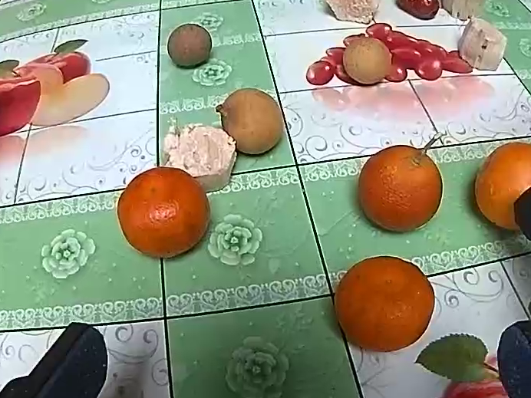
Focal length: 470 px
> If the robot shifts sideways to the camera's right, does it go away from or toward the orange at pixel (385, 297)?
toward
> Which side of the orange at pixel (385, 297) do I nudge, right or left, so it ends up farther from the middle of the image?
left
